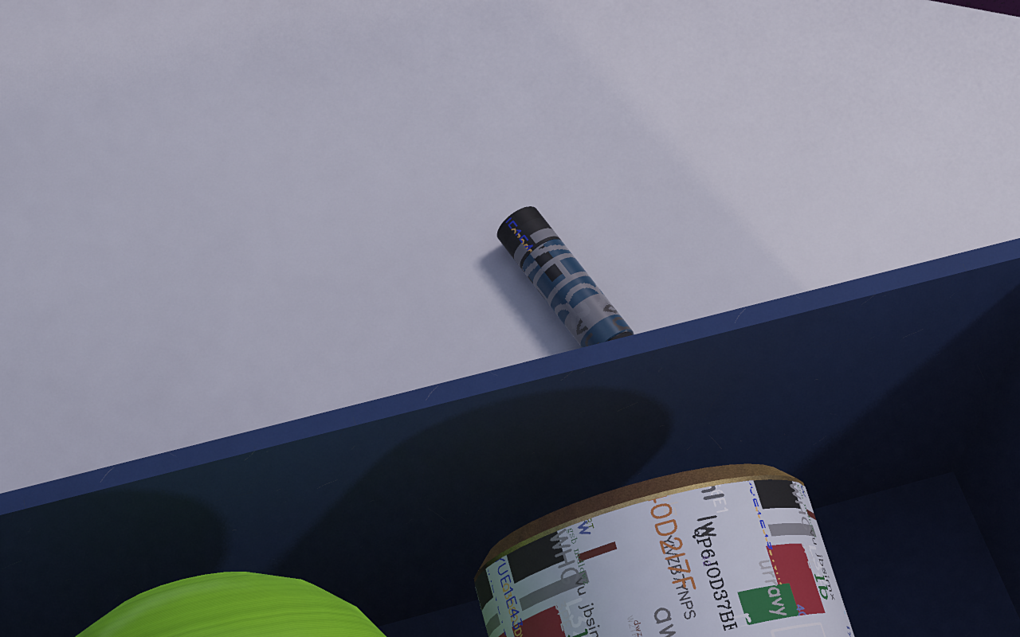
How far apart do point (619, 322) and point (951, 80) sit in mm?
144

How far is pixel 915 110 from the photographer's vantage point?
2.009 ft

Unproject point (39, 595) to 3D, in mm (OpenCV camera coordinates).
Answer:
(-106, 62, 445)

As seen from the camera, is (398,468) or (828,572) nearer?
(828,572)

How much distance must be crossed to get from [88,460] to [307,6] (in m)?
0.169

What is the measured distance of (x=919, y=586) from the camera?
1.738 ft

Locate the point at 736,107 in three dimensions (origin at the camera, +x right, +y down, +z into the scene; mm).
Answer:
(70, -65, 612)

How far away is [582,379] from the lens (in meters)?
0.432

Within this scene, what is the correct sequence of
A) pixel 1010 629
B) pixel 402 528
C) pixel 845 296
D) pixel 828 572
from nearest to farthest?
pixel 828 572, pixel 845 296, pixel 402 528, pixel 1010 629

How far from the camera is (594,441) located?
0.462 m

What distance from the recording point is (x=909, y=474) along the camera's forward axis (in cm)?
53.9

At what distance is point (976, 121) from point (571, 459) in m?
0.215

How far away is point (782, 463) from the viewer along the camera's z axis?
0.506 meters

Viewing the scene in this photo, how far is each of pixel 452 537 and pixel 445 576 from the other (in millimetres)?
23

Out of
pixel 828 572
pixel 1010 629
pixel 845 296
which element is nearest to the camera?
pixel 828 572

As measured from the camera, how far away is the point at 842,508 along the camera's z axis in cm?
54.1

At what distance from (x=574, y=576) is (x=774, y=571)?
40mm

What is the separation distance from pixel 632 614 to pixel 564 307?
0.186m

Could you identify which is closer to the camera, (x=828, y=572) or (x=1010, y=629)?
(x=828, y=572)

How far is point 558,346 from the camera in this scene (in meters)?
0.568

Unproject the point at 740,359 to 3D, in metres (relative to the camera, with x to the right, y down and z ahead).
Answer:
(0.052, 0.009, 0.447)

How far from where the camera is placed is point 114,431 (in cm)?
55.2
